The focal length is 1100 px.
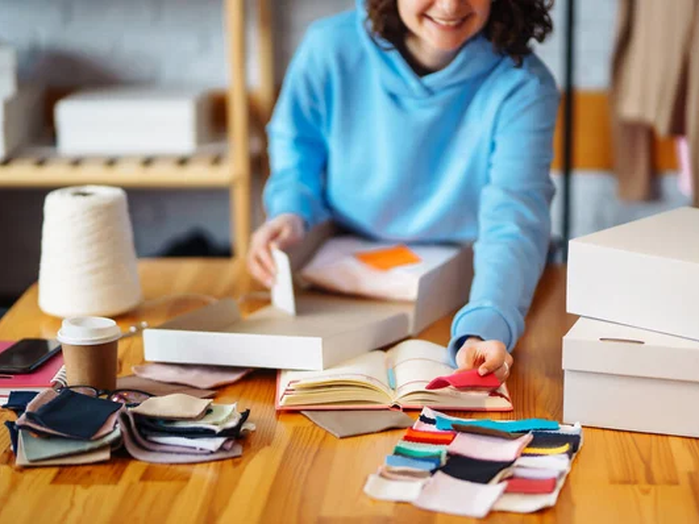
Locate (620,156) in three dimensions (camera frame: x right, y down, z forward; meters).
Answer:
(0.73, -0.28, 2.94)

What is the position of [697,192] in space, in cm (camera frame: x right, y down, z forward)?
(80, -16, 252)

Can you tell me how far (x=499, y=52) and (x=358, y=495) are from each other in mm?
865

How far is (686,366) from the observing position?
4.01 feet

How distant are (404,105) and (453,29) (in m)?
0.20

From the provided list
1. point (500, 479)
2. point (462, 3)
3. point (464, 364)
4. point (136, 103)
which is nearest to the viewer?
point (500, 479)

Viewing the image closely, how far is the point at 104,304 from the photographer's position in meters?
1.62

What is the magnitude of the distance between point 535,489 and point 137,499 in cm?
41

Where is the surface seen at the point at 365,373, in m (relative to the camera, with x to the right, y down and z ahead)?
(0.02, 0.14, 1.37)

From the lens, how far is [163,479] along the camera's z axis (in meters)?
1.16

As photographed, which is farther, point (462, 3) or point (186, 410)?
point (462, 3)

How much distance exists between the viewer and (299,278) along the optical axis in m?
1.77

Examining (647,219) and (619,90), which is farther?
(619,90)

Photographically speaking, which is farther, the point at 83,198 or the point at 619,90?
the point at 619,90

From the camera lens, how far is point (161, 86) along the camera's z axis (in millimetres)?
3058

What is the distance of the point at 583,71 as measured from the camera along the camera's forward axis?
3.06 meters

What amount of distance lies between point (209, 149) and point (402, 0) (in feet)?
4.10

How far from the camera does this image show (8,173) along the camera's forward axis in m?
2.72

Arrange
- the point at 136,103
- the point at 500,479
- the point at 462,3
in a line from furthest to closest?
1. the point at 136,103
2. the point at 462,3
3. the point at 500,479

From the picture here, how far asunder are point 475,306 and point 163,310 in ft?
1.69

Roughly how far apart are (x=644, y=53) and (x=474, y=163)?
1.01m

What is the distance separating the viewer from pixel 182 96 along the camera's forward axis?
278cm

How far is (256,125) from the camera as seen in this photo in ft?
10.1
